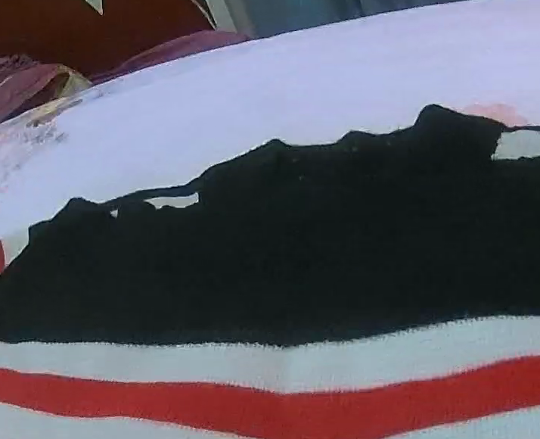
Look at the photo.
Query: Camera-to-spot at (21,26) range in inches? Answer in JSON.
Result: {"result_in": 70.1}
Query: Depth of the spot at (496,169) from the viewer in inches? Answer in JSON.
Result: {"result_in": 9.3}
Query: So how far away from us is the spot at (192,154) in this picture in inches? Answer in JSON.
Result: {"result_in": 14.2}
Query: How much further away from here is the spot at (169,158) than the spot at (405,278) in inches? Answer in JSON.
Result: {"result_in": 6.9}
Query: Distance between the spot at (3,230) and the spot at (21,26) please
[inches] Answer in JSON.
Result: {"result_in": 67.3}
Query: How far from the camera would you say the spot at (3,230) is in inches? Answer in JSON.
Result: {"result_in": 15.5}
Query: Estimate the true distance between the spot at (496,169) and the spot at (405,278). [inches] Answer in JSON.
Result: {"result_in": 3.2}
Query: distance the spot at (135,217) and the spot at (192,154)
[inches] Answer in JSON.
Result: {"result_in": 2.9}
